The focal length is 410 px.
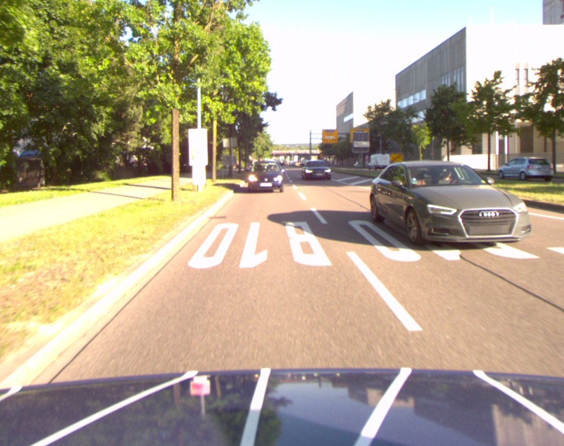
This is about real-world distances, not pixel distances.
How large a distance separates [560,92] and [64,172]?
40.6 metres

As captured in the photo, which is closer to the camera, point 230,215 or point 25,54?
point 25,54

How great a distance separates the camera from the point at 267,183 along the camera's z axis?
19456 millimetres

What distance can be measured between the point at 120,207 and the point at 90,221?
310 centimetres

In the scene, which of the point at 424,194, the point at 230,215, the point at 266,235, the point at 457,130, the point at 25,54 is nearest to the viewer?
the point at 25,54

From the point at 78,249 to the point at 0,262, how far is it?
1192 millimetres

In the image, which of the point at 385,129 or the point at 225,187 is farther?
the point at 385,129

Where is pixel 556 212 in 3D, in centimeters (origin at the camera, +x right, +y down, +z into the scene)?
(700, -31, 1099)

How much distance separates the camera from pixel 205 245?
8.20 m

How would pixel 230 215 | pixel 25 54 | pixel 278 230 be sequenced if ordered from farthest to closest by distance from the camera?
pixel 230 215
pixel 278 230
pixel 25 54

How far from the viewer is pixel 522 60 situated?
2393 inches

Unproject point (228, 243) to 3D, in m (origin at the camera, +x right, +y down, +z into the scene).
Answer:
(-1.08, 0.38, 8.32)

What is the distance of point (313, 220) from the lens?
1109 centimetres

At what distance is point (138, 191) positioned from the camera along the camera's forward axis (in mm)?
19025

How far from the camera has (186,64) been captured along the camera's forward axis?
1628 centimetres

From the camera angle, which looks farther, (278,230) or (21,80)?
(21,80)

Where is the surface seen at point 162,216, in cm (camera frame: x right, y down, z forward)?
(-326, -19, 1115)

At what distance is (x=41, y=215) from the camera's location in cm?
1113

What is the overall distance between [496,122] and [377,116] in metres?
35.3

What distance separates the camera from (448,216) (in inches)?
298

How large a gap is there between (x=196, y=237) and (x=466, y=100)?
51.9m

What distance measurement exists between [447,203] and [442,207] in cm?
16

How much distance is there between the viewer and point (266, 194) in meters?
18.8
